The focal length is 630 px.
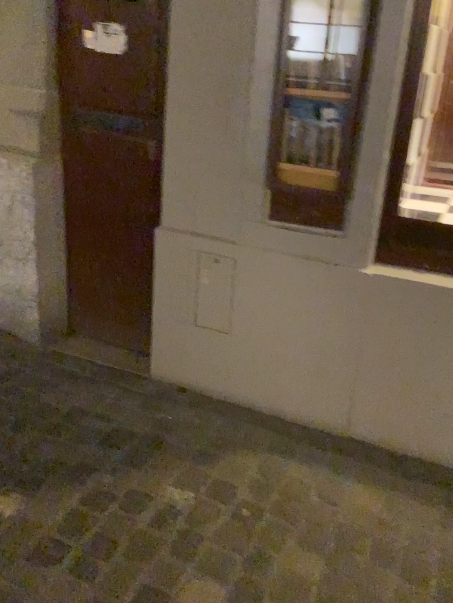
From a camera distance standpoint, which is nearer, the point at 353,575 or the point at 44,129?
the point at 353,575

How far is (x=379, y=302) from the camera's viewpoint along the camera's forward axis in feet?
6.63

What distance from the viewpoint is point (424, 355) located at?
6.64 ft

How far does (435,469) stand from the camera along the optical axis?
2118mm

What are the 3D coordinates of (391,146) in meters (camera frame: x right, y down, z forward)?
(0.51, -0.48, 1.90)

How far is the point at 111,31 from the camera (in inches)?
88.3

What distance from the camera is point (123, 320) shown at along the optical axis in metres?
2.67

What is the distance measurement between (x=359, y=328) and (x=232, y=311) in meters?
0.46

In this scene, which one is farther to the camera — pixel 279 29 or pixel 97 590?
pixel 279 29

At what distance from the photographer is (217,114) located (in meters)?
2.05

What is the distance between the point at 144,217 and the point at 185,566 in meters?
1.30

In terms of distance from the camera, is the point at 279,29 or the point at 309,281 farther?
the point at 309,281

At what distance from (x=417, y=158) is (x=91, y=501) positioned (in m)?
1.80

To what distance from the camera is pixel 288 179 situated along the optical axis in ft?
6.62

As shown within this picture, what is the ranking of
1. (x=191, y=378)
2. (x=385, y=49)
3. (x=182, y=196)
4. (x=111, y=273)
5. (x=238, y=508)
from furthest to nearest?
(x=111, y=273)
(x=191, y=378)
(x=182, y=196)
(x=238, y=508)
(x=385, y=49)

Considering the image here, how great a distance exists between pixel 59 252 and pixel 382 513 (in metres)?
1.65

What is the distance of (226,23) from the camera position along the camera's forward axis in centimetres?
194

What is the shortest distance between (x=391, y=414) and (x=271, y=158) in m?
0.96

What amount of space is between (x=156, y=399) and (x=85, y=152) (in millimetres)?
1013

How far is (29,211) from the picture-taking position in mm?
2512

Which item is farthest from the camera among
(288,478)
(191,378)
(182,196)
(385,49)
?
(191,378)

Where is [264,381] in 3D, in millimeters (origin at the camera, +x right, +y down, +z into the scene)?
(141, 292, 2289)

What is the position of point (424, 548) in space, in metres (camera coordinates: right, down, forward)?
(0.56, 0.70, 1.78)
